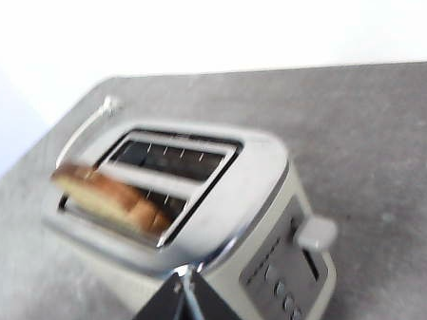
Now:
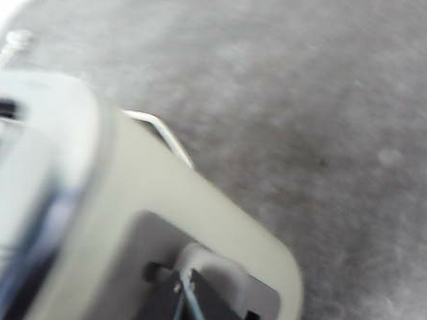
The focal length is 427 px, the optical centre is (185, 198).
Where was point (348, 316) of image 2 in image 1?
[359, 296]
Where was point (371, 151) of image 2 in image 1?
[377, 213]
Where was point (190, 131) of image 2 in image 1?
hidden
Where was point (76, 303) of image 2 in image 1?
[271, 223]
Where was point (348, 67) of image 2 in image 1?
[367, 167]
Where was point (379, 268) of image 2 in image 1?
[379, 273]
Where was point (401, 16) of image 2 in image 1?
[401, 144]
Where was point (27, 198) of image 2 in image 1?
[256, 180]
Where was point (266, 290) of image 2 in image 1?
[324, 262]
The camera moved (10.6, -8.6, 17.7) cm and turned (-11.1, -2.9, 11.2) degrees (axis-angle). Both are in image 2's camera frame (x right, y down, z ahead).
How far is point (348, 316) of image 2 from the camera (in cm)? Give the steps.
Same point in image 1: (359, 296)
Lens distortion: small
Corrected for the turn = (359, 296) rotated by (11.1, 2.9, -11.2) degrees = (389, 176)
Parallax in y = 176 − 316 = -140 px
Pixels from centre = 176 − 198 = -22 px
Depth = (focal length × move down − pixels from centre × move ahead) ÷ parallax = (427 × (-8.6) − (-22) × 17.7) ÷ (-140) = (-3672.2 − (-389.4)) ÷ (-140) = -3282.8 ÷ (-140) = 23.4 cm
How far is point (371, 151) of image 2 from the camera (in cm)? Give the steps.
Same point in image 1: (377, 213)
Lens distortion: small
Corrected for the turn = (377, 213) rotated by (11.1, 2.9, -11.2) degrees = (399, 88)
Parallax in y = 88 − 151 = -63 px
Pixels from centre = 88 − 198 = -110 px
Depth = (focal length × move down − pixels from centre × move ahead) ÷ parallax = (427 × (-8.6) − (-110) × 17.7) ÷ (-63) = (-3672.2 − (-1947)) ÷ (-63) = -1725.2 ÷ (-63) = 27.4 cm
